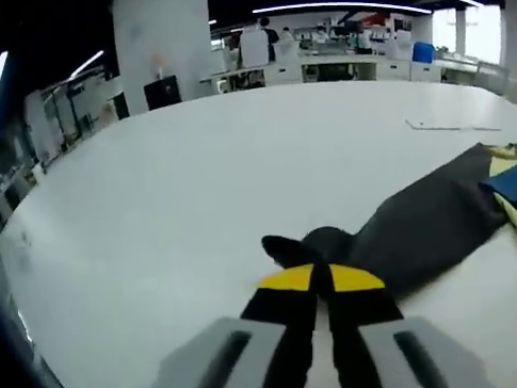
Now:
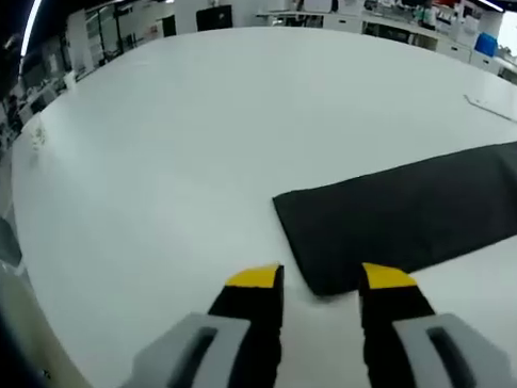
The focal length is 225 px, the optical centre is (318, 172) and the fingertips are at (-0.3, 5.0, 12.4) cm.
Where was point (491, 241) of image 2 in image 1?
[460, 259]
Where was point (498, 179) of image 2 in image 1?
[453, 200]
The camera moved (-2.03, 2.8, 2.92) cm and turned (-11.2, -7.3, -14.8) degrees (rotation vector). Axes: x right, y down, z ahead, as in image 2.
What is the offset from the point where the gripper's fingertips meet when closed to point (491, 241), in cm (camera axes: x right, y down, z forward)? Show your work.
In image 1: (460, 259)
Lens distortion: too large to triangulate
Depth by eye: about 15.2 cm
Right of the camera: about 15.8 cm
Down from the camera: about 6.2 cm
From the fingertips = (right, down, depth) - fingertips = (15.8, 6.2, 15.2) - (-0.3, 5.0, 12.4) = (16.1, 1.2, 2.8) cm
Would the fingertips close on that exact spot? no
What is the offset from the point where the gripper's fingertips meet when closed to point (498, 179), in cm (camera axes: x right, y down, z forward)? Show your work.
In image 1: (453, 200)
Lens distortion: too large to triangulate
Depth by eye: about 21.0 cm
Right of the camera: about 22.0 cm
Down from the camera: about 0.9 cm
From the fingertips = (right, down, depth) - fingertips = (22.0, 0.9, 21.0) - (-0.3, 5.0, 12.4) = (22.3, -4.1, 8.6) cm
Would the fingertips close on that exact spot? no
